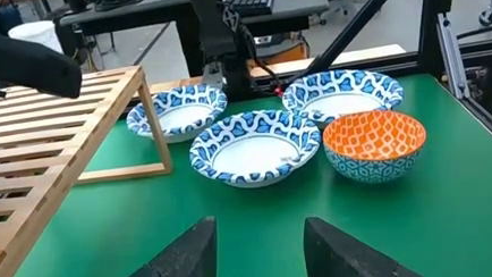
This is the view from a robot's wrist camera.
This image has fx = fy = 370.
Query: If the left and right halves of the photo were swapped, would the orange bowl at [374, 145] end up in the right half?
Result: no
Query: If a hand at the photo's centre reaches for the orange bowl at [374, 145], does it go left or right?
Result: right
